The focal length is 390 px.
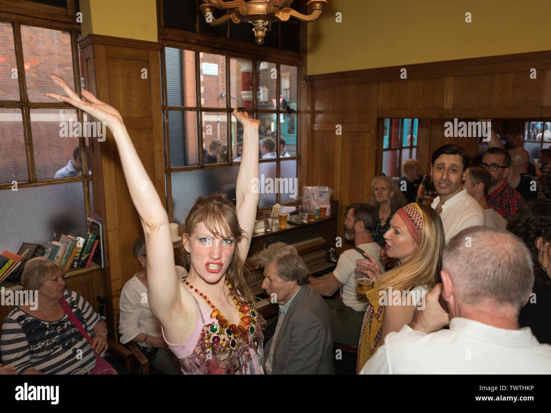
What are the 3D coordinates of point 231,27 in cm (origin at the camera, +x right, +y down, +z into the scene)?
(-45, -185, 402)

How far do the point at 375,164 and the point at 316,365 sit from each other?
2.84 metres

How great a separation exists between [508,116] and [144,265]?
131 inches

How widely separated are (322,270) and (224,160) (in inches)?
63.9

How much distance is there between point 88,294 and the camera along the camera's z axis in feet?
10.4

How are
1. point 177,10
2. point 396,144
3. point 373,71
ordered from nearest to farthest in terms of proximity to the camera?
point 177,10
point 373,71
point 396,144

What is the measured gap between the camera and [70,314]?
103 inches

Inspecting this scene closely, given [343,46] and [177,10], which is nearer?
[177,10]

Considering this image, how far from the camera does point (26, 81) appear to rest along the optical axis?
9.30 ft

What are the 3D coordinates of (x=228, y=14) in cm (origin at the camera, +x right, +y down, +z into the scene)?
(-25, -100, 202)

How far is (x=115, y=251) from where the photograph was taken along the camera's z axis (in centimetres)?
314

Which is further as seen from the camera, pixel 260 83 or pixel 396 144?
pixel 396 144

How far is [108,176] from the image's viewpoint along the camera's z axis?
3.06 metres

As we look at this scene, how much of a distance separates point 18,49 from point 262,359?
2.77 m

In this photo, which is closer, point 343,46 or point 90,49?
point 90,49

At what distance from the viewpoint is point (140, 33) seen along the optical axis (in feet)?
10.3

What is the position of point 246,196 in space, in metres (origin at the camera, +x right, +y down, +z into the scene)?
(-0.11, -0.04, 1.53)

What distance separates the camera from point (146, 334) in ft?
9.60

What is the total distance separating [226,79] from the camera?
4096 millimetres

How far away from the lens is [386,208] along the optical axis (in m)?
4.07

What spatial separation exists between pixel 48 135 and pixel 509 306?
319cm

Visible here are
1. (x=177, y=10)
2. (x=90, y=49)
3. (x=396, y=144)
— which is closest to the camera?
(x=90, y=49)

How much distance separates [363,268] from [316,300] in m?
0.34
